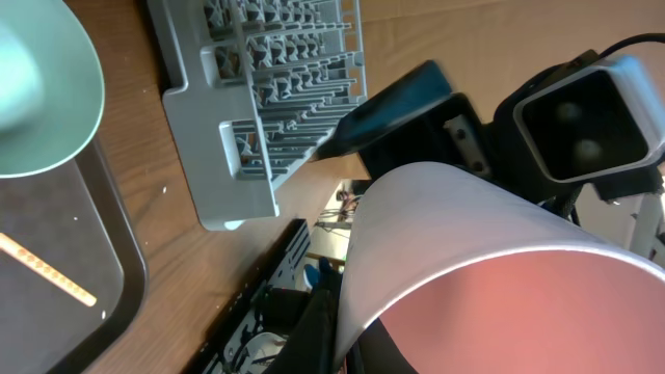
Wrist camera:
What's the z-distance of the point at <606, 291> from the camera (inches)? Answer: 3.4 inches
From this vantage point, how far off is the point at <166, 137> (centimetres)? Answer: 34.8 centimetres
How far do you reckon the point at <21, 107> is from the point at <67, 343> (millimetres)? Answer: 174 millimetres
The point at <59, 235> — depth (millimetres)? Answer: 248 millimetres
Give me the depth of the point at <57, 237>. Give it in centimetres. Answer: 24.6 centimetres
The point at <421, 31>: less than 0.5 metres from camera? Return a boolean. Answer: False
